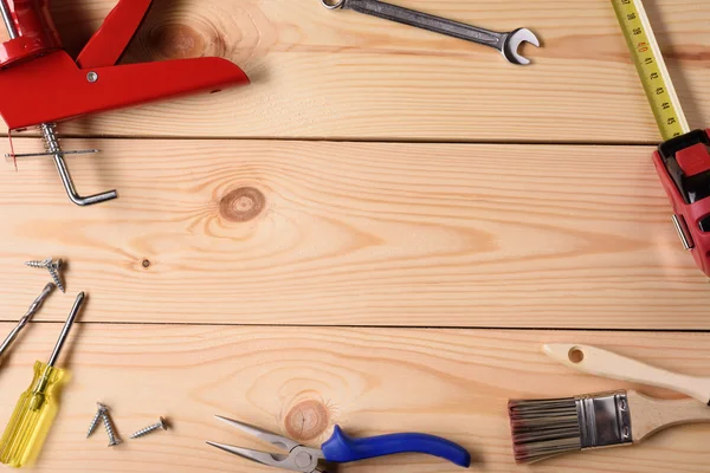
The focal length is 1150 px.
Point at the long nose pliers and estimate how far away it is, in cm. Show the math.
Position in the image: (342, 448)
Opposite edges: (210, 444), (470, 455)
Span in pixels = sqrt((470 - 210)^2 + (455 - 444)^2) = 260 px
Real span ≈ 16.8 cm
Depth = focal length * real span / span in pixels = 1150 * 16.8 / 260 = 74.3 cm
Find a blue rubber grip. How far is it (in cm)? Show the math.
Position in the image: (392, 447)
Opposite edges: (321, 446), (470, 454)
Span in pixels = sqrt((470 - 321)^2 + (454 - 446)^2) = 149 px
Real span ≈ 9.6 cm
Depth = focal length * real span / span in pixels = 1150 * 9.6 / 149 = 74.1 cm
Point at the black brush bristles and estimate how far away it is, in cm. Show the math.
Position in the image: (543, 428)
Opposite edges: (512, 434), (579, 421)
Span in pixels = sqrt((579 - 512)^2 + (434 - 421)^2) = 68 px
Real span ≈ 4.4 cm
Depth = focal length * real span / span in pixels = 1150 * 4.4 / 68 = 74.4 cm
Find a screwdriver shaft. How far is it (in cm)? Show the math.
Position in the image: (66, 329)
Opposite edges: (50, 367), (82, 292)
Span in pixels = sqrt((82 - 50)^2 + (367 - 292)^2) = 82 px
Real span ≈ 5.4 cm
Depth = focal length * real span / span in pixels = 1150 * 5.4 / 82 = 75.7 cm
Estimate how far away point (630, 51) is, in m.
0.793
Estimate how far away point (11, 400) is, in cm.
75.9
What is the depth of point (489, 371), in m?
0.763
